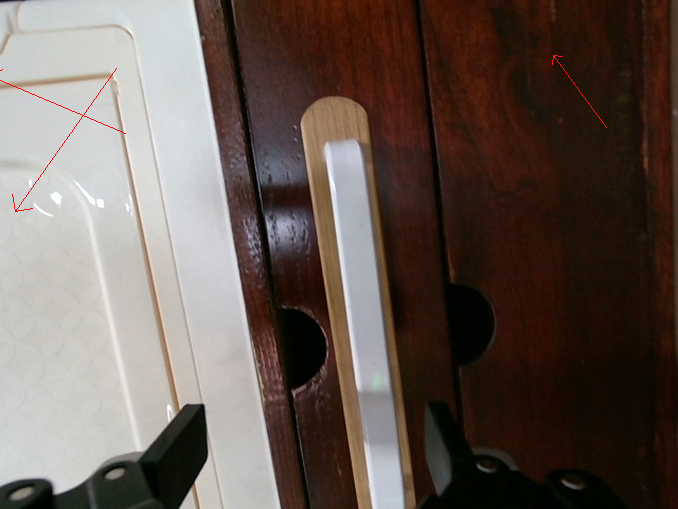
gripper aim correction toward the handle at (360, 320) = 0.8 inches right, then 1.2 inches up
